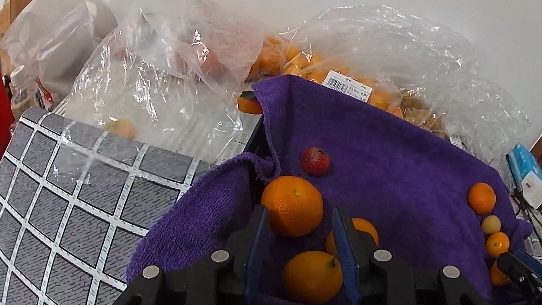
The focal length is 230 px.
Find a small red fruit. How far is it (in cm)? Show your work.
Position in the image: (316, 160)
Opposite edges: (303, 154), (327, 171)
Apparent size = √((327 − 303)² + (171 − 154)²) = 29 px
Physical size ≈ 2.3 cm
Depth = focal length × physical size / apparent size = 230 × 2.3 / 29 = 18.2 cm
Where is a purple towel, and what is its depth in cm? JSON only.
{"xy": [399, 154], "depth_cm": 24.4}
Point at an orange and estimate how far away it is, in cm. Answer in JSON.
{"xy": [313, 277], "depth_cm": 9.7}
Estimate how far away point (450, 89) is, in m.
0.297
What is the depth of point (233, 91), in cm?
18.5
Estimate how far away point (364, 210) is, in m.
0.178
